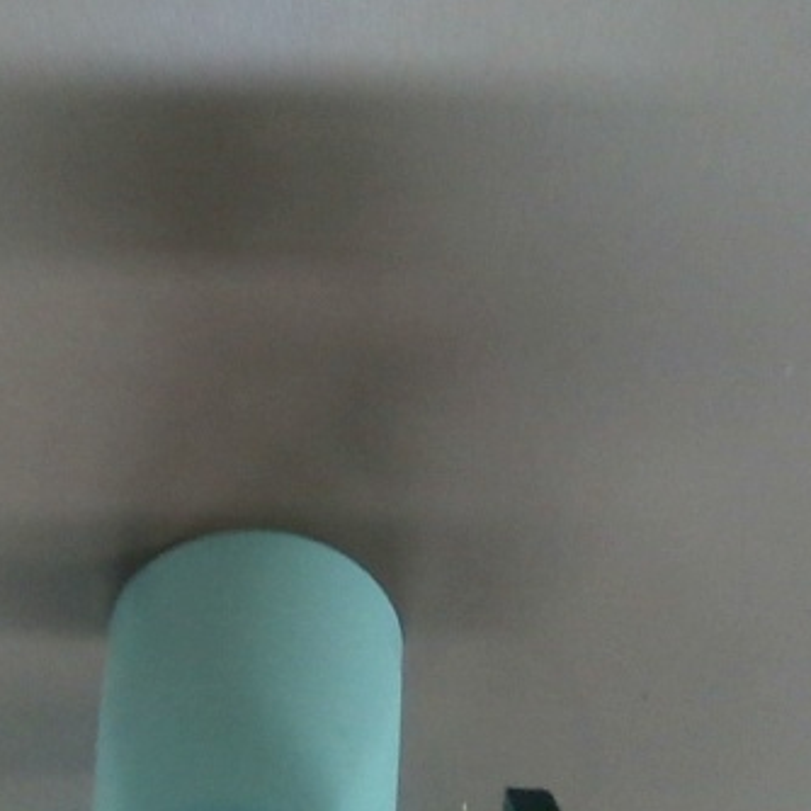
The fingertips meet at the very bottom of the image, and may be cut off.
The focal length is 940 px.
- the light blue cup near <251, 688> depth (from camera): 19 centimeters
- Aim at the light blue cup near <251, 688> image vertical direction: Up
